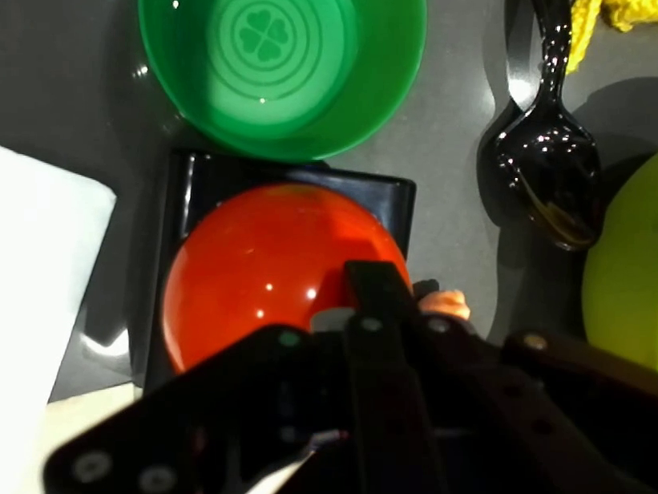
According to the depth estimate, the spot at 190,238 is 20.2 centimetres from the camera.
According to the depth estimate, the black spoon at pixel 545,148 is 31.5 centimetres from the camera.
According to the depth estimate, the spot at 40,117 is 24.9 centimetres from the camera.
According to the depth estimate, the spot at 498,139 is 31.9 centimetres from the camera.
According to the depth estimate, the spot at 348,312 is 14.9 centimetres from the camera.
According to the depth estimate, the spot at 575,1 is 33.5 centimetres from the camera.
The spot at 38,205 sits 25.2 centimetres from the camera.
